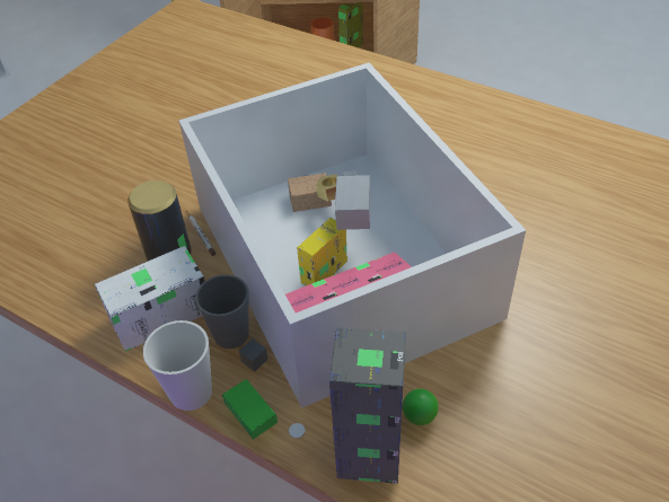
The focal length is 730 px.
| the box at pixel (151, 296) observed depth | 93.7 cm. |
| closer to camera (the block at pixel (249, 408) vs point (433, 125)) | The block at pixel (249, 408). |
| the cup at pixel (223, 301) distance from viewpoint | 97.1 cm. |
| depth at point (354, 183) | 100.6 cm. |
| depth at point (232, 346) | 96.5 cm. |
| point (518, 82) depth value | 248.6 cm. |
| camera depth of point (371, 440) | 76.5 cm. |
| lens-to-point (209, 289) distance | 94.6 cm. |
